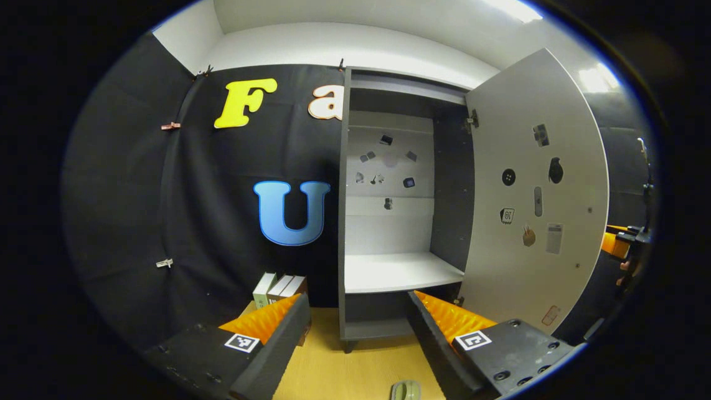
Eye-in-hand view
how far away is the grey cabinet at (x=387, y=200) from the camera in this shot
Roughly 0.712 m
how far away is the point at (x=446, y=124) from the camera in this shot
Roughly 0.610 m
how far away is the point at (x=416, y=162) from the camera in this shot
Roughly 0.729 m
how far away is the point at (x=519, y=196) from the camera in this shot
Roughly 0.298 m
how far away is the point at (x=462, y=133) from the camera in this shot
Roughly 0.514 m
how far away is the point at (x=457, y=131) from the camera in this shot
Roughly 0.539 m
